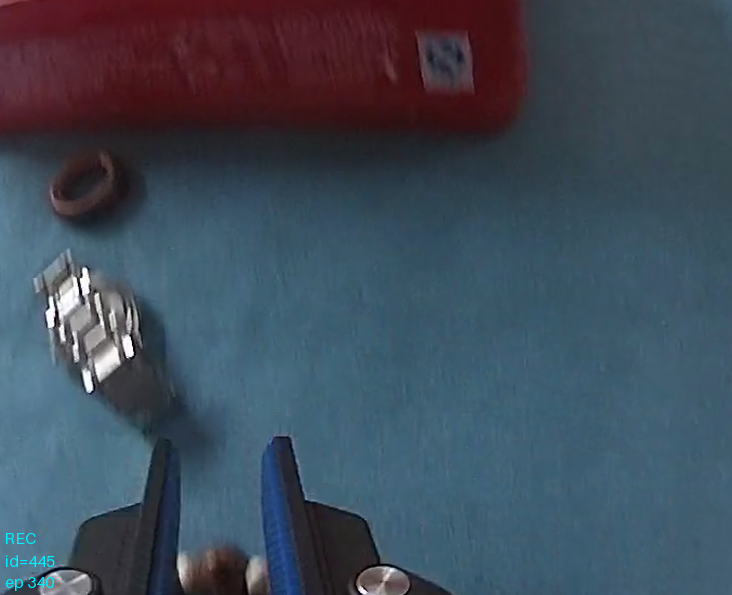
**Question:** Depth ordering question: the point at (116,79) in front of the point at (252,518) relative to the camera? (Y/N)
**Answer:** N

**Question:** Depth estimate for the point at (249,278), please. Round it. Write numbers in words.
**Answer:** nineteen centimetres

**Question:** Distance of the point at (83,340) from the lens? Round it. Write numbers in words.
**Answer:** seventeen centimetres

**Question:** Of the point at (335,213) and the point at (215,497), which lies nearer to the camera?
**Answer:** the point at (215,497)

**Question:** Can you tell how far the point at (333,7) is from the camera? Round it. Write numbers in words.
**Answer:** seventeen centimetres

